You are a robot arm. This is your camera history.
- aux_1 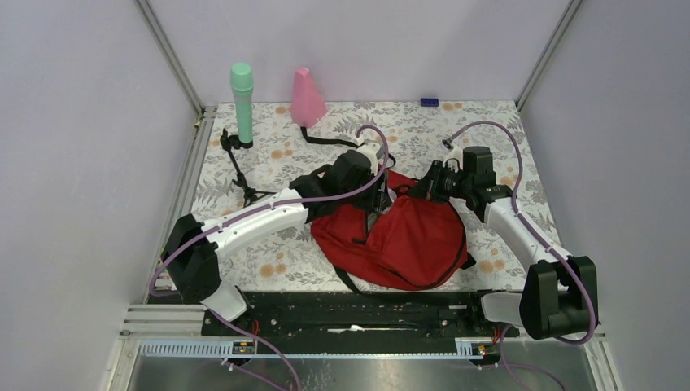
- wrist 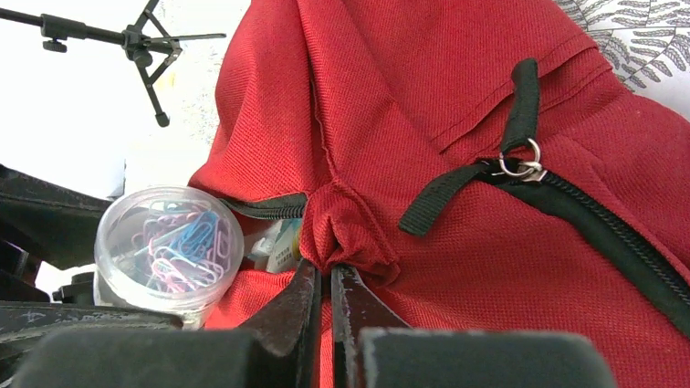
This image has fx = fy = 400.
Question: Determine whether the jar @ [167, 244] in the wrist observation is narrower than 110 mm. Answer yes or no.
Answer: Yes.

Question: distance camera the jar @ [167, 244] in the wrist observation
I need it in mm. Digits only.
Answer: 164

